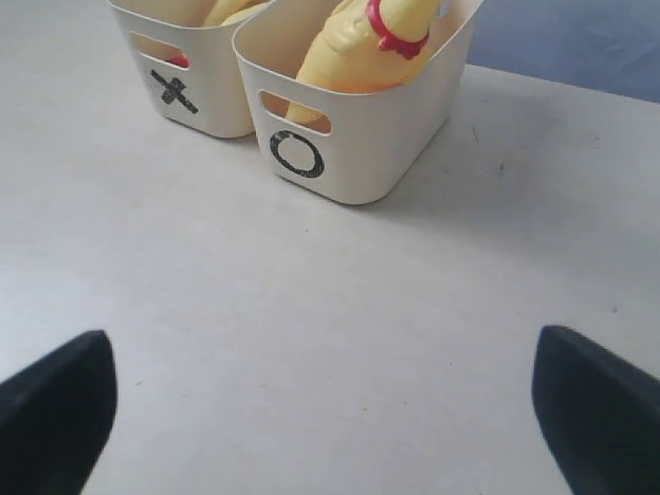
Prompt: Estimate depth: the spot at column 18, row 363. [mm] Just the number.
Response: 429

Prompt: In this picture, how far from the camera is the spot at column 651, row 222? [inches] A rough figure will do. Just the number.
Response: 20

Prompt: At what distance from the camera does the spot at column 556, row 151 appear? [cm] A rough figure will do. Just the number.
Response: 57

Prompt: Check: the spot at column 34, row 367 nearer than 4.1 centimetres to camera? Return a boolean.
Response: False

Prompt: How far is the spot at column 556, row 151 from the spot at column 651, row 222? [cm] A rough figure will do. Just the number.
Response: 12

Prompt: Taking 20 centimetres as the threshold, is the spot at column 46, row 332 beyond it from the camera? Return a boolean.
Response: True

